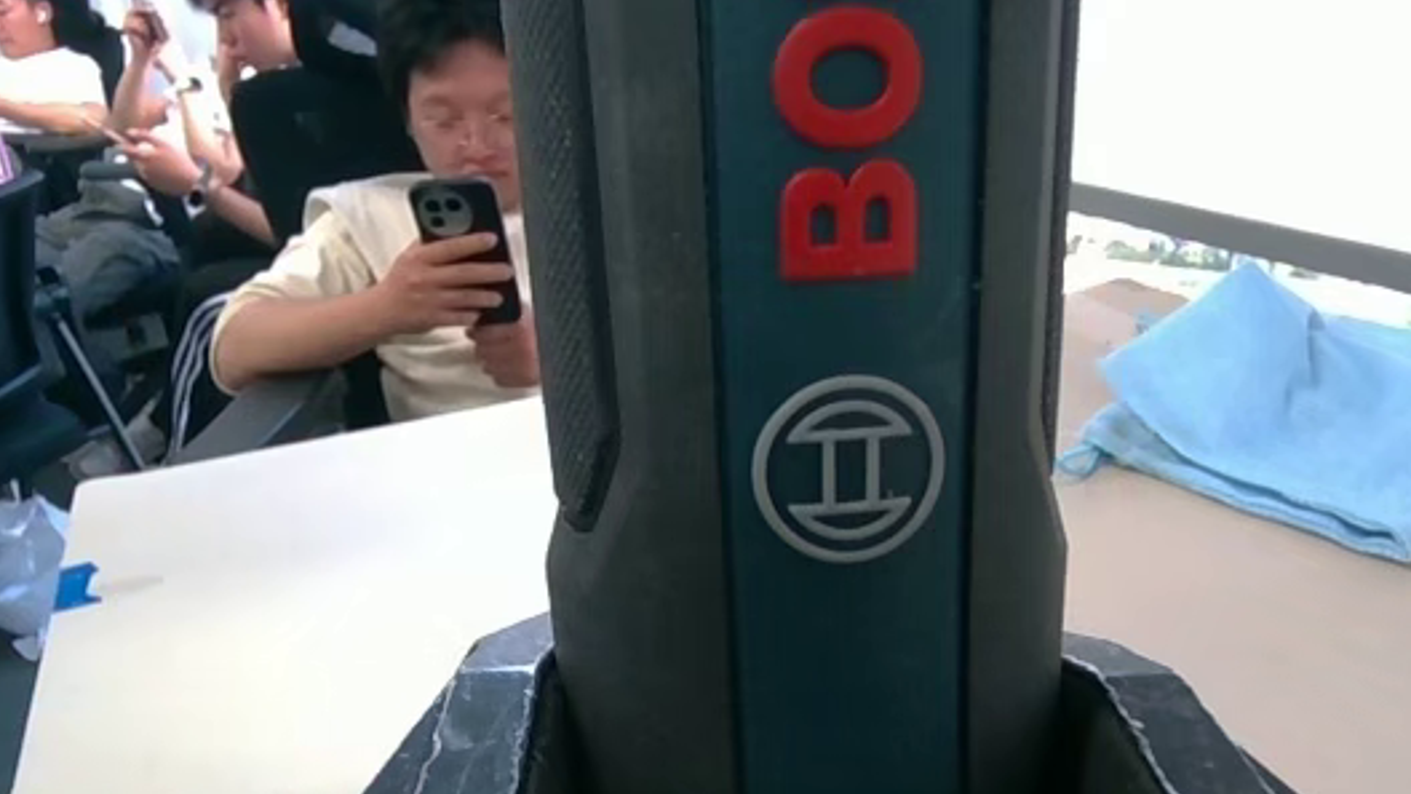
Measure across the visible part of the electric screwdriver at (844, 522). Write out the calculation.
True size ≈ 3.3 cm
Endpoints: (559, 522), (1056, 522)
Size in pixels = 1056 - 559 = 497 px
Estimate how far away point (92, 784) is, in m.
0.375
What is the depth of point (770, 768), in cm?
6.9
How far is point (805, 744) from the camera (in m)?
0.068
